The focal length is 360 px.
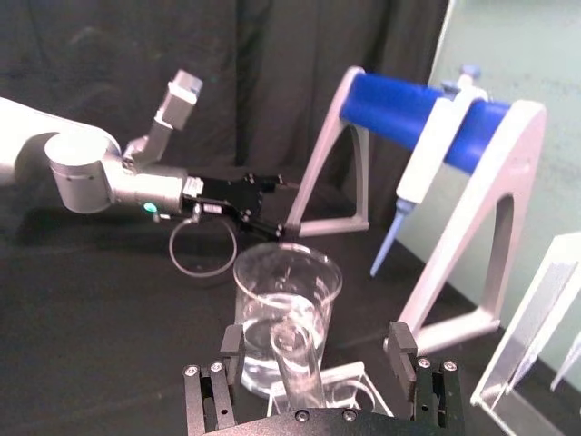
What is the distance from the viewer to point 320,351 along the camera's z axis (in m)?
0.328

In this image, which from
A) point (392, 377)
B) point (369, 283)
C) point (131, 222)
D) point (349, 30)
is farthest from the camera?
point (349, 30)

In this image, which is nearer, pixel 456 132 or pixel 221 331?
pixel 456 132

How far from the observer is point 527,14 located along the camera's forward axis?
68.2 cm

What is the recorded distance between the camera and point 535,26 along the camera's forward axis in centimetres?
67.3

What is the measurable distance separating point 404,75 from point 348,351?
2.386 ft

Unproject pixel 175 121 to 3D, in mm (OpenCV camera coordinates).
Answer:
(-113, -97, 353)

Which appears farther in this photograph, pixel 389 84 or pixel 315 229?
pixel 315 229

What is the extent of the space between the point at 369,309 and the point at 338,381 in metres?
0.221

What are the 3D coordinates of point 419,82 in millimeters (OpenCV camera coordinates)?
(327, -344, 895)

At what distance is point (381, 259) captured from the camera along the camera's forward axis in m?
0.411

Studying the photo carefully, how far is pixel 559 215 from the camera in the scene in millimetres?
672

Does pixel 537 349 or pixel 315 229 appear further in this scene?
pixel 315 229

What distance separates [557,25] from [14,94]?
3.402 feet

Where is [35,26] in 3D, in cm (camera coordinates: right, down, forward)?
(-47.6, -36.0, 66.4)

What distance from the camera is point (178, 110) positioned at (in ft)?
1.128

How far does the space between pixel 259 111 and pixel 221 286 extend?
531 millimetres

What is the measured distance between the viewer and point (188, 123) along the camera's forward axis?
826 mm

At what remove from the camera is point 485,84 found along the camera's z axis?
2.567ft

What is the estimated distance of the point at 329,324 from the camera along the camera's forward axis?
1.480ft

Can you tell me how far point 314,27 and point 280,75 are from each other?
0.425 feet

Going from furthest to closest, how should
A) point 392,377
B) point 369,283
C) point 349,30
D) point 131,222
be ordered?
1. point 349,30
2. point 131,222
3. point 369,283
4. point 392,377

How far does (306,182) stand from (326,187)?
0.266 m
